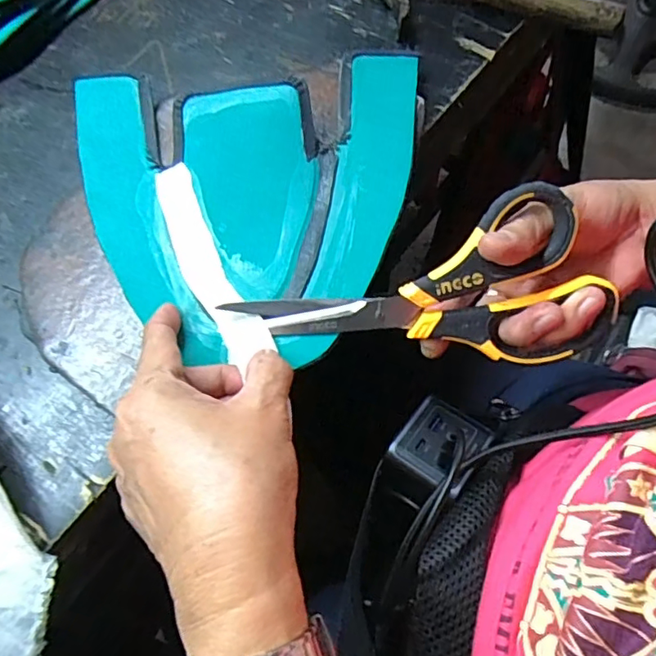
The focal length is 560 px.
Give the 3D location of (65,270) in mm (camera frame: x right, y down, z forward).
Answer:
(-152, -33, 325)

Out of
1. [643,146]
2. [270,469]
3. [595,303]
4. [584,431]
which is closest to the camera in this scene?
[270,469]

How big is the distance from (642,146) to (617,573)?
1.375 meters

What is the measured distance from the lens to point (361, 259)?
0.318 meters

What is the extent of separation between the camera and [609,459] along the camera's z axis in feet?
0.785

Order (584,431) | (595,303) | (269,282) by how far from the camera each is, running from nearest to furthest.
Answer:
(584,431) → (595,303) → (269,282)

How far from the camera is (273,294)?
1.012ft

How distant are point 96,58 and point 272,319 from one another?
272mm

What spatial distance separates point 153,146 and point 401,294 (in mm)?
189

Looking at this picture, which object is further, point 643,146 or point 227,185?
point 643,146

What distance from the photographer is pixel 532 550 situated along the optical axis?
0.233 m

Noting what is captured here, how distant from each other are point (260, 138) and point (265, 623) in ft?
0.866

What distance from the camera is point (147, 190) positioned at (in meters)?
0.342

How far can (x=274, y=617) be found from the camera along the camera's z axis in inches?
7.28

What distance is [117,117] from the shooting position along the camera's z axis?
0.362m

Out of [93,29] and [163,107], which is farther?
[93,29]

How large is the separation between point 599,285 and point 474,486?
0.122 meters

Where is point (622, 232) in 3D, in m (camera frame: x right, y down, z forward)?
(0.158, -0.051, 0.301)

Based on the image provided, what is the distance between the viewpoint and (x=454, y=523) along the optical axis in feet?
0.901

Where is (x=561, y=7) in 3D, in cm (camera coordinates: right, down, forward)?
(16.9, -23.1, 40.5)

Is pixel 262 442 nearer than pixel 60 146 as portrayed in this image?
Yes

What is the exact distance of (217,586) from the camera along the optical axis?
0.612 feet

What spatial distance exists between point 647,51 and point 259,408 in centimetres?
147.5
